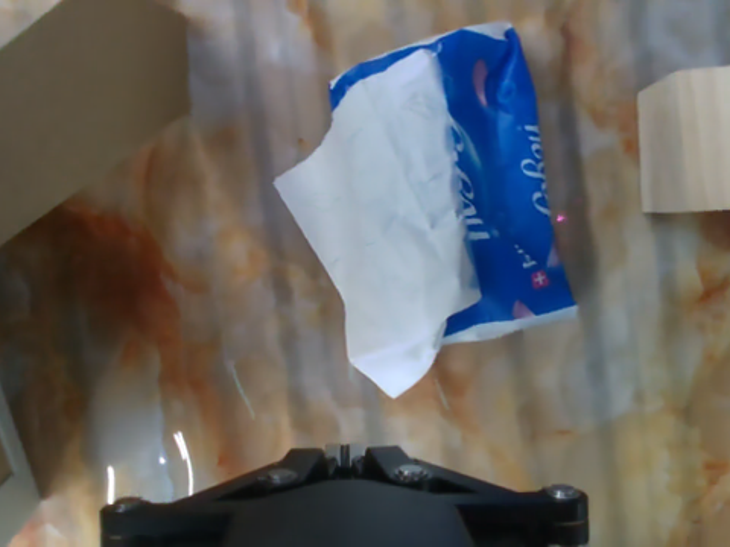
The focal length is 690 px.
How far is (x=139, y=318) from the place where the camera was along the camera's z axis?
14.85 inches

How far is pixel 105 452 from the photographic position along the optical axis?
0.39m

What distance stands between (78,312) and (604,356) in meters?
0.28

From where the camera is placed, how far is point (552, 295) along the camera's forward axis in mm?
316

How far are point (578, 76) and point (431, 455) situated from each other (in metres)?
0.21

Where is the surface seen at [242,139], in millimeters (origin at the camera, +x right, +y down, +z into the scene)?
(-66, -72, 367)

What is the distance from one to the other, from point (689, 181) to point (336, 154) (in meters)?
0.16

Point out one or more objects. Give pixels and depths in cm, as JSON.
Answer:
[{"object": "blue tissue pack", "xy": [476, 198], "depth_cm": 31.6}]

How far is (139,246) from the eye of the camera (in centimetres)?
37.4

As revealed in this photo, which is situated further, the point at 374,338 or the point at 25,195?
the point at 374,338

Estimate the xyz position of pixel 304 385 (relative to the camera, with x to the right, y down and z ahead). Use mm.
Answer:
(-33, 61, 374)

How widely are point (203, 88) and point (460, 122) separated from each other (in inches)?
5.65

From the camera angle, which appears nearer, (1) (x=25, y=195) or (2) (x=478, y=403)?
(1) (x=25, y=195)

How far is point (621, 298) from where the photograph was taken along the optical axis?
0.36m

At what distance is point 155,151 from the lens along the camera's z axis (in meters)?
0.37

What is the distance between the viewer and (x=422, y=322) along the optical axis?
303 mm

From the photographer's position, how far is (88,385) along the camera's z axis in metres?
0.38

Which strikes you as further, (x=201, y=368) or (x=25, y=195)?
(x=201, y=368)
